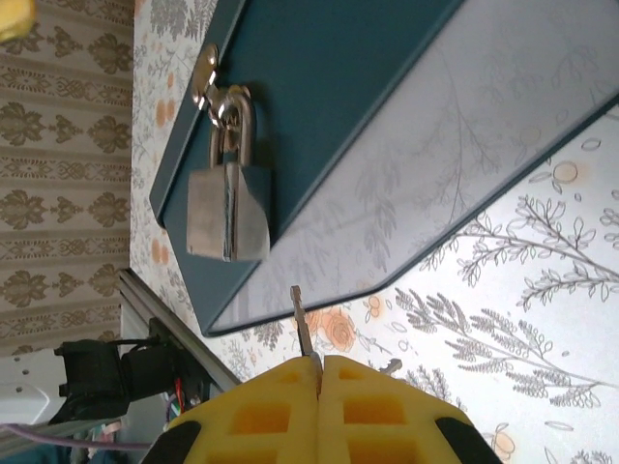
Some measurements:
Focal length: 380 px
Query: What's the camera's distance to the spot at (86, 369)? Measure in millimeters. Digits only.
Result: 427
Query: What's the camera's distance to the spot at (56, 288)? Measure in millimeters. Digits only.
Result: 688
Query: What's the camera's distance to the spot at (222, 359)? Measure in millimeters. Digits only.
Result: 418
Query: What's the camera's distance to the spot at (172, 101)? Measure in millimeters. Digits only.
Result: 500
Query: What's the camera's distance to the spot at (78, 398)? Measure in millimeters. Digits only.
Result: 408
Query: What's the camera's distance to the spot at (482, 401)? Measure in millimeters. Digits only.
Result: 193
